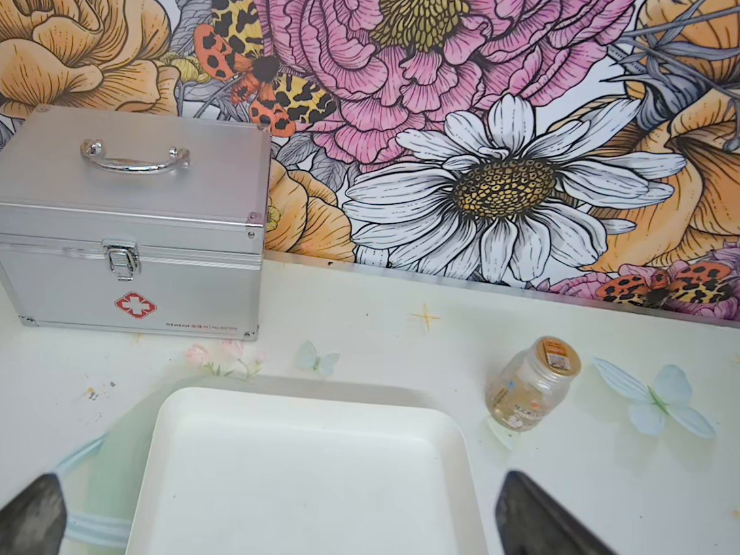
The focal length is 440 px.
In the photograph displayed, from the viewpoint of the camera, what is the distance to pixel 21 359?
0.39 meters

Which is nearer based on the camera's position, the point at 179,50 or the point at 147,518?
the point at 147,518

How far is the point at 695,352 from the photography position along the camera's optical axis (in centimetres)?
61.7

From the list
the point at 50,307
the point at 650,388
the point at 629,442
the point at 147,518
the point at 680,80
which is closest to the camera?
the point at 147,518

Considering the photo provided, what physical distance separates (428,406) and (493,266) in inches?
8.62

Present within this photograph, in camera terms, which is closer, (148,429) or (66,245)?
(66,245)

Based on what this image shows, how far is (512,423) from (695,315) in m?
0.36

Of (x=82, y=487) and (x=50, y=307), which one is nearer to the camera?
(x=82, y=487)

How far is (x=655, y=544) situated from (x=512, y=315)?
0.23 m

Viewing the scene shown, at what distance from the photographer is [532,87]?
448 mm

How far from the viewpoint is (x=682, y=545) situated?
1.504ft

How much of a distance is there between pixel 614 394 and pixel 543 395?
153 millimetres

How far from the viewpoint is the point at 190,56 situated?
406 millimetres

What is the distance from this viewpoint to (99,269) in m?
0.37

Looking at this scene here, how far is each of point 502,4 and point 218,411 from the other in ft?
1.39

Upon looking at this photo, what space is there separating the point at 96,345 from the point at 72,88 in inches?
10.36

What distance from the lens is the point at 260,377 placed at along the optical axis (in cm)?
44.7

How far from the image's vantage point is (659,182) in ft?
1.74

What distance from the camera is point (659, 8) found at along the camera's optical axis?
407 millimetres

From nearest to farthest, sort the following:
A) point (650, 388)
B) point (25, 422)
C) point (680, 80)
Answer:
1. point (25, 422)
2. point (680, 80)
3. point (650, 388)

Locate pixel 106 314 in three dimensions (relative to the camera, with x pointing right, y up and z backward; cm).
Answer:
(-27.2, -3.6, -41.3)

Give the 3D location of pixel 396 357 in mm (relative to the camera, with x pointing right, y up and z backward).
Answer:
(22, -81, -506)

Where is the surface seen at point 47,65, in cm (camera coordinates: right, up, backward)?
(-34.2, 21.1, -40.0)
